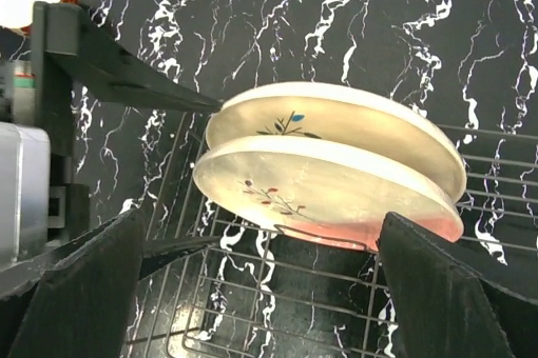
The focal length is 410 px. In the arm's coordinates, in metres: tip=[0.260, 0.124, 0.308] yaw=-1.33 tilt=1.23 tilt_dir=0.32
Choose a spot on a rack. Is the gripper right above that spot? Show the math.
Rack: pixel (269, 329)
Spot straight below the gripper: (322, 280)
Error right in the image ≈ -0.055 m
Error up in the image ≈ -0.046 m
Image right, in the arm's axes = (cos(yaw), sin(yaw)) = (cos(-1.33), sin(-1.33)) = (0.238, -0.971)
Image up, in the arm's axes = (-sin(yaw), cos(yaw)) = (0.971, 0.238)
Move = error right * image right + error up * image up = -0.055 * (0.238, -0.971) + (-0.046) * (0.971, 0.238) = (-0.058, 0.042) m
New position = tip + move = (0.260, 0.124) + (-0.058, 0.042) = (0.202, 0.166) m
Length of the move = sqrt((-0.058)^2 + 0.042^2) = 0.072 m
Lined up (within 0.02 m)? 0.072 >= 0.02, so no
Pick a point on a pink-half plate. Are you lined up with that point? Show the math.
Pink-half plate: pixel (327, 191)
Spot straight below the gripper: (322, 280)
Error right in the image ≈ 0.017 m
Error up in the image ≈ 0.053 m
Image right, in the arm's axes = (cos(yaw), sin(yaw)) = (cos(-1.33), sin(-1.33)) = (0.238, -0.971)
Image up, in the arm's axes = (-sin(yaw), cos(yaw)) = (0.971, 0.238)
Move = error right * image right + error up * image up = 0.017 * (0.238, -0.971) + 0.053 * (0.971, 0.238) = (0.056, -0.004) m
New position = tip + move = (0.260, 0.124) + (0.056, -0.004) = (0.316, 0.120) m
Length of the move = sqrt(0.056^2 + (-0.004)^2) = 0.056 m
Lined up (within 0.02 m)? 0.056 >= 0.02, so no
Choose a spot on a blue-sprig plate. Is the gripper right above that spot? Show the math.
Blue-sprig plate: pixel (343, 114)
Spot straight below the gripper: (322, 280)
Error right in the image ≈ 0.034 m
Error up in the image ≈ 0.091 m
Image right, in the arm's axes = (cos(yaw), sin(yaw)) = (cos(-1.33), sin(-1.33)) = (0.238, -0.971)
Image up, in the arm's axes = (-sin(yaw), cos(yaw)) = (0.971, 0.238)
Move = error right * image right + error up * image up = 0.034 * (0.238, -0.971) + 0.091 * (0.971, 0.238) = (0.096, -0.011) m
New position = tip + move = (0.260, 0.124) + (0.096, -0.011) = (0.356, 0.113) m
Length of the move = sqrt(0.096^2 + (-0.011)^2) = 0.097 m
Lined up (within 0.02 m)? 0.097 >= 0.02, so no
